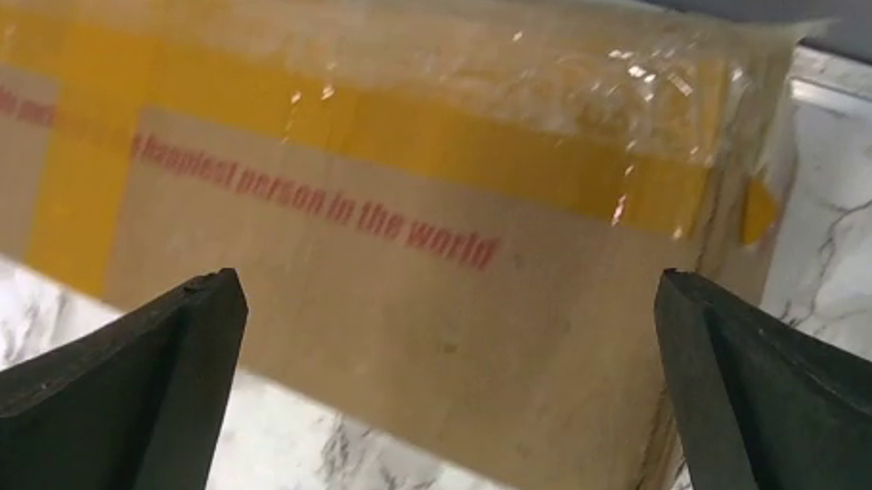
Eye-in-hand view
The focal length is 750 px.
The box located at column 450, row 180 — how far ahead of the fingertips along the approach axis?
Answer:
47 mm
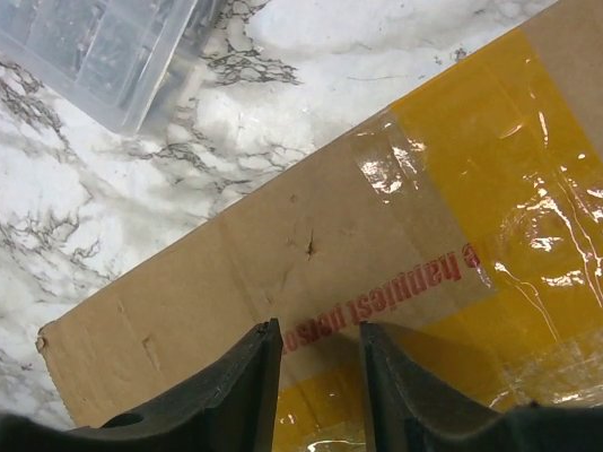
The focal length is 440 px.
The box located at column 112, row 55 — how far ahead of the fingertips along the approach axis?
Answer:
212 mm
